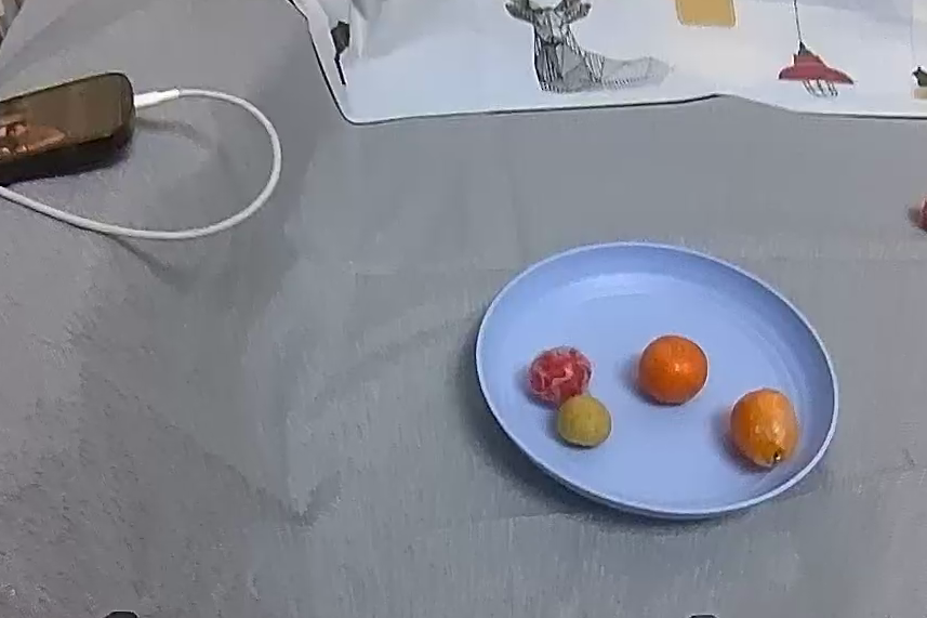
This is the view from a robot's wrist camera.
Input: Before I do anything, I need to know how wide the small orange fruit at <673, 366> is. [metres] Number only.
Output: 0.036
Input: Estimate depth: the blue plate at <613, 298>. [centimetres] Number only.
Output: 46.6
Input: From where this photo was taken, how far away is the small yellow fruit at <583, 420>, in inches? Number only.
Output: 15.6
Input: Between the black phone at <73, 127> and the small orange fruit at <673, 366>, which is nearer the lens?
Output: black phone
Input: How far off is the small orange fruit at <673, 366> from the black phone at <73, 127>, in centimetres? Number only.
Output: 32.1
